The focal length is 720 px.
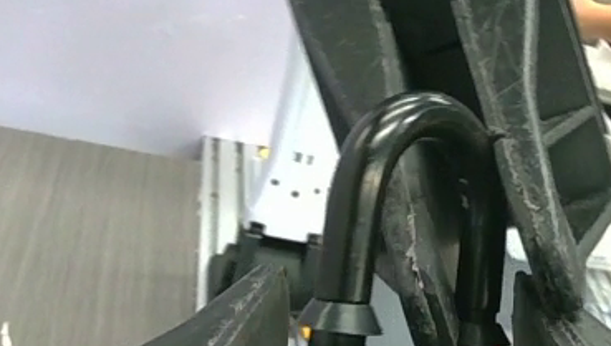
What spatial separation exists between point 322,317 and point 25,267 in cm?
64.5

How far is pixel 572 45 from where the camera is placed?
0.17 m

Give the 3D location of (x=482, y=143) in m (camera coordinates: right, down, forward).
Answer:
(0.032, -0.005, 0.128)

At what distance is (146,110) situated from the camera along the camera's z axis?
87.1cm

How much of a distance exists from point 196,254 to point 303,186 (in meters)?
0.23

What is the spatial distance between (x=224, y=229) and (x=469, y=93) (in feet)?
2.16

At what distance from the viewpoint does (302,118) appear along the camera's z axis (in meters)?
0.57

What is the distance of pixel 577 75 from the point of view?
6.71 inches

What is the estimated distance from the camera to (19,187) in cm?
77.1

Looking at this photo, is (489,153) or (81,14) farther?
(81,14)

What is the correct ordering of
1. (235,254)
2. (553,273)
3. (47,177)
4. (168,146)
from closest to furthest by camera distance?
(553,273), (235,254), (47,177), (168,146)

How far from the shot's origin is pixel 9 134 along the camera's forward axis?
0.83m

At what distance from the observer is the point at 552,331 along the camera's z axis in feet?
0.33

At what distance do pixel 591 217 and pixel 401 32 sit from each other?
0.07 metres

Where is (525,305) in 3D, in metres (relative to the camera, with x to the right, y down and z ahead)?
(0.037, 0.022, 0.117)

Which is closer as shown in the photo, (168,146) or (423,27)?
(423,27)

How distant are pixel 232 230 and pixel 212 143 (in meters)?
0.15

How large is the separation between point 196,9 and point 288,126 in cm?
28.8

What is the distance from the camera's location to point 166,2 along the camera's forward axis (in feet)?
2.60

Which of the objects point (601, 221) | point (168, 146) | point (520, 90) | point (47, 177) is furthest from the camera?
point (168, 146)

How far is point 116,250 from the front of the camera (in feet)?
2.42

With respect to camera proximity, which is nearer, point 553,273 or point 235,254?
point 553,273

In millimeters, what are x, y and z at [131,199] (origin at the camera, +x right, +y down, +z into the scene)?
(-184, 29, 806)
